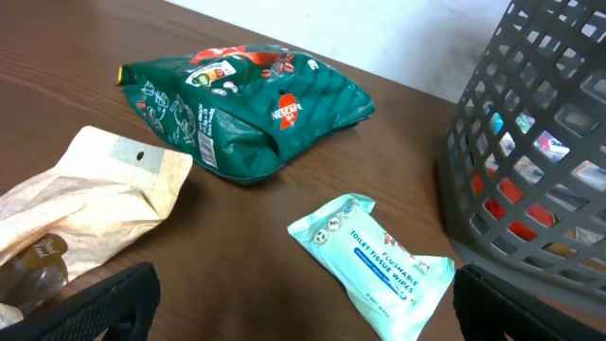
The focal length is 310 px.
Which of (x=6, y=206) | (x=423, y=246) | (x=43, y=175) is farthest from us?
(x=423, y=246)

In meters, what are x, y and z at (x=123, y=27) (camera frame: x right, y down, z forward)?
(-0.282, -0.222, 0.472)

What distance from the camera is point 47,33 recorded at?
408 mm

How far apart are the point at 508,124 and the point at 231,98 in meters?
0.235

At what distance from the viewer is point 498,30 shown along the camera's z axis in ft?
1.077

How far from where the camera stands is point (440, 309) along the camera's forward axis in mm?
265

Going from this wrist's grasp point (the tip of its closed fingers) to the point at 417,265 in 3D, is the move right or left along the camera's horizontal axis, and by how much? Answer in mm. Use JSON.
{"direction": "right", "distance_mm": 81}

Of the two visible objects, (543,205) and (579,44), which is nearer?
(579,44)

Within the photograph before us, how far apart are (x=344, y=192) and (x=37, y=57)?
0.400 metres

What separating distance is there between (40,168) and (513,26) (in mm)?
449

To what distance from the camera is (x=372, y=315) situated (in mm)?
226

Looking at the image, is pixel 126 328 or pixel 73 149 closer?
pixel 126 328

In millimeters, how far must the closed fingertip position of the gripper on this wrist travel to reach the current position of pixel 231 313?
148

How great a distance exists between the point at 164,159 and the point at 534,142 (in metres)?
0.270

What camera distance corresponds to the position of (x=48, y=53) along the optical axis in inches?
14.87

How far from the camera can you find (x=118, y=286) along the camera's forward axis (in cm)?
7.7

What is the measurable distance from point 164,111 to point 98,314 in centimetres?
25.6

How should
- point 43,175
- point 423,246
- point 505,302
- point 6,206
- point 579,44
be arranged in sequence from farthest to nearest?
point 423,246, point 43,175, point 6,206, point 579,44, point 505,302

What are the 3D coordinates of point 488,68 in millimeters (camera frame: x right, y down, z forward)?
(194, -109, 324)

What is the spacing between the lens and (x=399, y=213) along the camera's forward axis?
33.4 cm

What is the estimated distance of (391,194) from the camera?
13.90 inches

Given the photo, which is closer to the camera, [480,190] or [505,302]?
[505,302]

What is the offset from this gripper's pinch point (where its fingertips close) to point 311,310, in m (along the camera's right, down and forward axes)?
(0.006, 0.072, 0.137)

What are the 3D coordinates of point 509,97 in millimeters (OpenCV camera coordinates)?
(175, -64, 261)

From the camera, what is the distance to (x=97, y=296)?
0.071m

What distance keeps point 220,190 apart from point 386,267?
0.541ft

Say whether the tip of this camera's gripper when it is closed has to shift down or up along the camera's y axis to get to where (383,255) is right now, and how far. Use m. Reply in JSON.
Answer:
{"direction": "down", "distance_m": 0.028}
